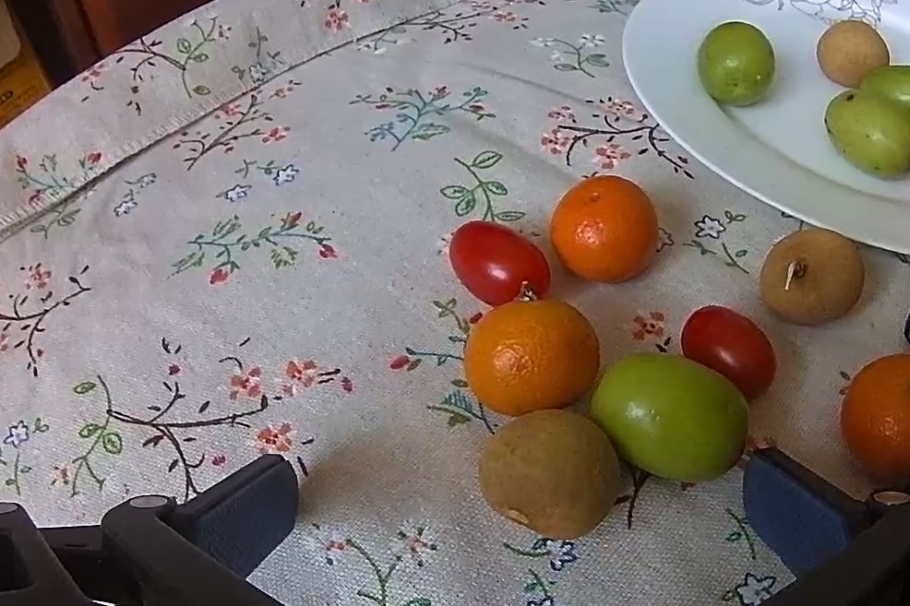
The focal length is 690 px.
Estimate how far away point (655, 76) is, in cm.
23.8
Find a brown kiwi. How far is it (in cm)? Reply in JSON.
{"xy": [811, 278], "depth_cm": 16.8}
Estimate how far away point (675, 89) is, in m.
0.233
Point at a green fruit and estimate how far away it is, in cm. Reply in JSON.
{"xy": [673, 415], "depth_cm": 14.1}
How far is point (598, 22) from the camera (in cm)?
29.3
